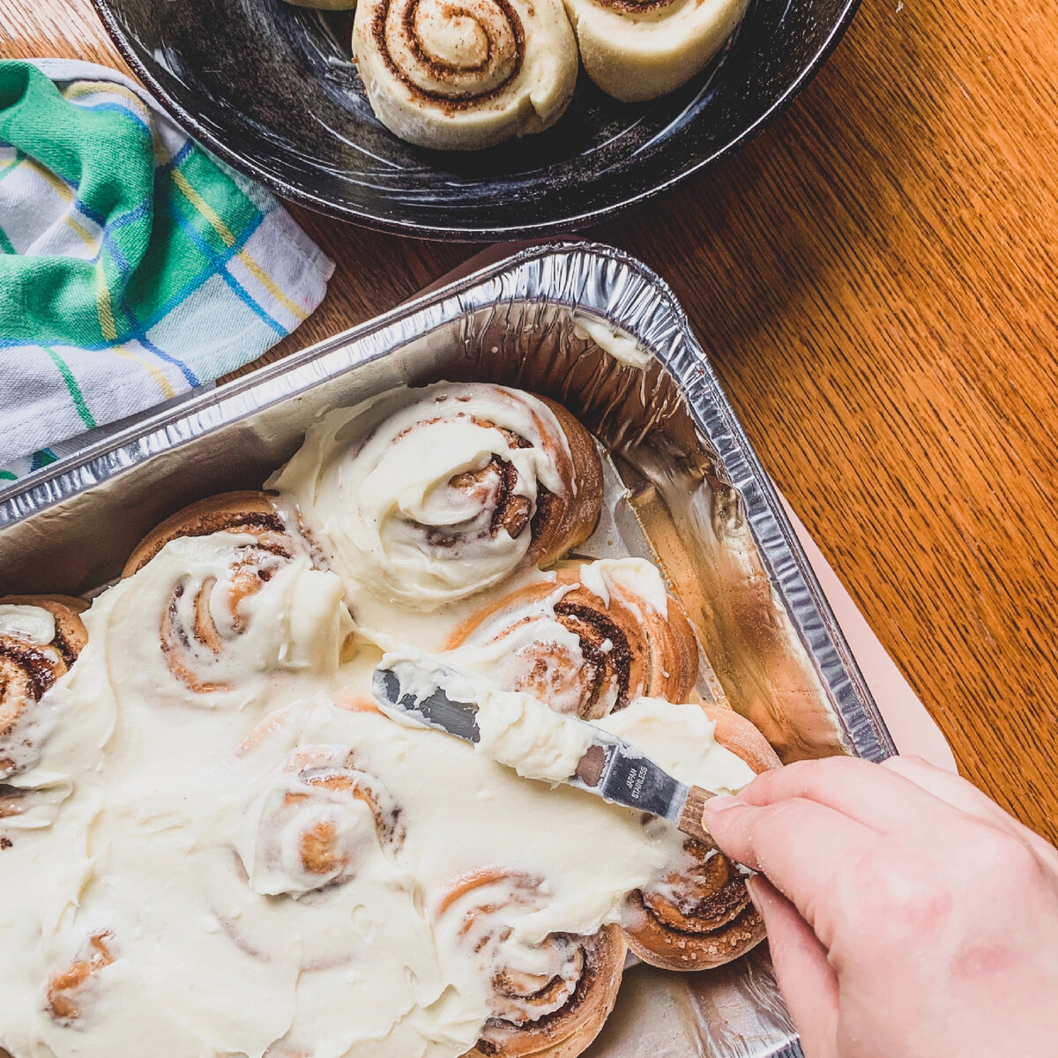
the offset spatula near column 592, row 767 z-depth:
44 cm
